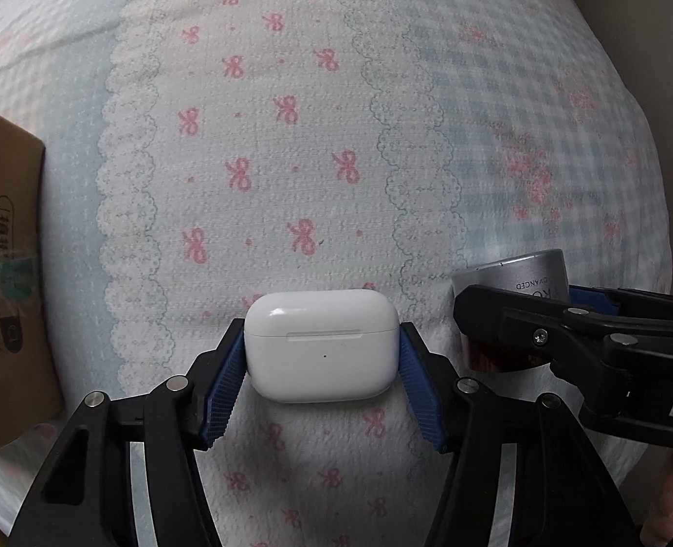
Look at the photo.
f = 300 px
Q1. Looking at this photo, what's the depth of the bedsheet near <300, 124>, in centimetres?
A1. About 12.5 centimetres

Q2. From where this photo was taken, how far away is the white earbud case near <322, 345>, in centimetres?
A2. About 9.9 centimetres

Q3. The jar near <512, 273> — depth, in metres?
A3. About 0.099 metres

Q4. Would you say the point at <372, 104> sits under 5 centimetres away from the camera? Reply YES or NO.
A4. NO

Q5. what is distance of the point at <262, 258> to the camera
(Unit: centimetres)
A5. About 12.4 centimetres

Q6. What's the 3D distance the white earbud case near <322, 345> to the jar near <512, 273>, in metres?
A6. About 0.074 metres

